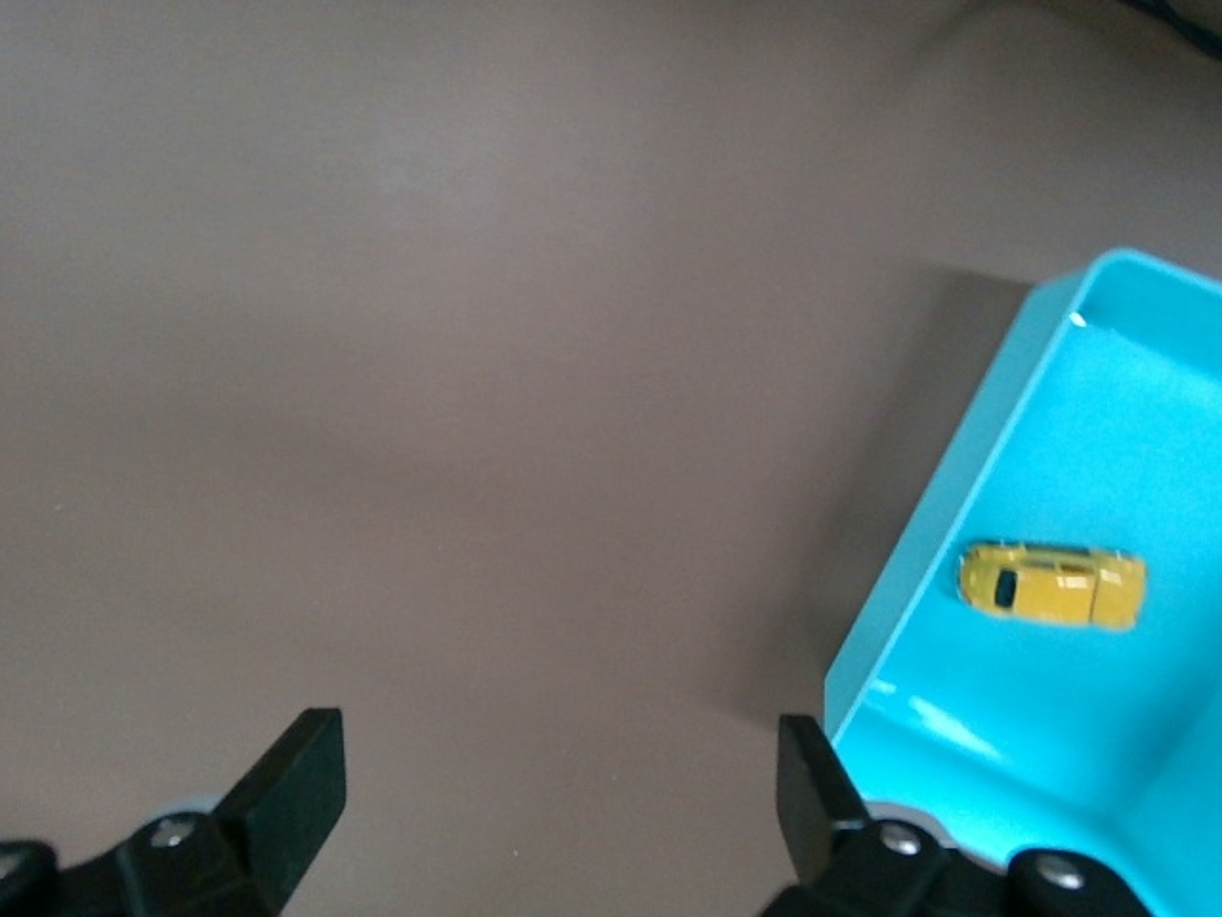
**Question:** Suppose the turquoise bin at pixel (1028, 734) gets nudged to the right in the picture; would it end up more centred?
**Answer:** no

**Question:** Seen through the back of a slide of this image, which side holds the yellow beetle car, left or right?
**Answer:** left

